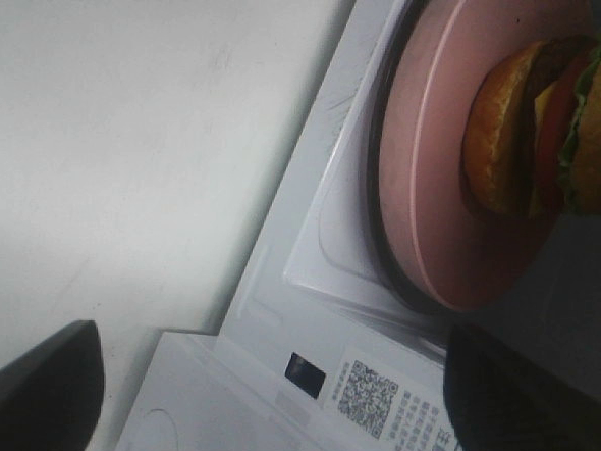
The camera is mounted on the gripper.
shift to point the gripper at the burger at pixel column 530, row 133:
14.8 centimetres to the right; 1.8 centimetres up.
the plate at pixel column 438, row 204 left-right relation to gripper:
Right.
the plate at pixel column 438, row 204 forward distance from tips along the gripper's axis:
19.3 centimetres.
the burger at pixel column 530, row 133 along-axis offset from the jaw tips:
18.5 centimetres.
